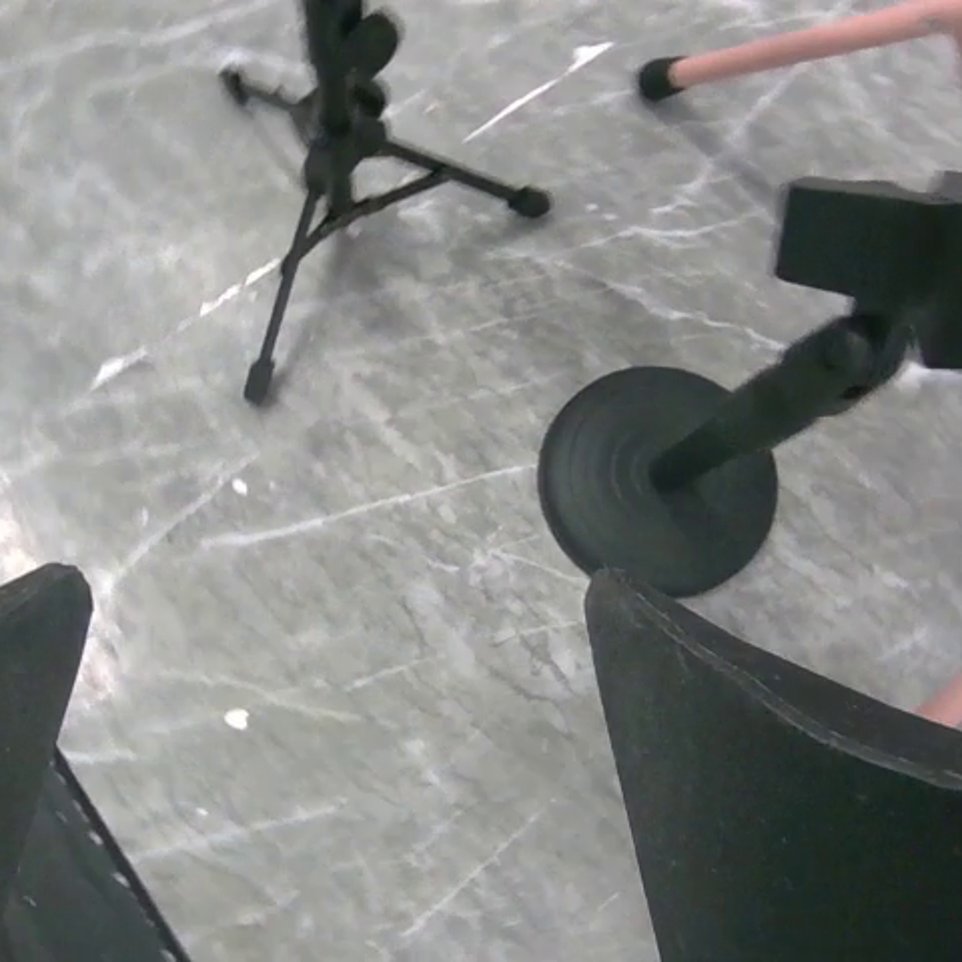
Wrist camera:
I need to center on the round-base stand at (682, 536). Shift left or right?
The answer is right.
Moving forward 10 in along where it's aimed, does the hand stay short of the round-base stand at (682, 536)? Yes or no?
no
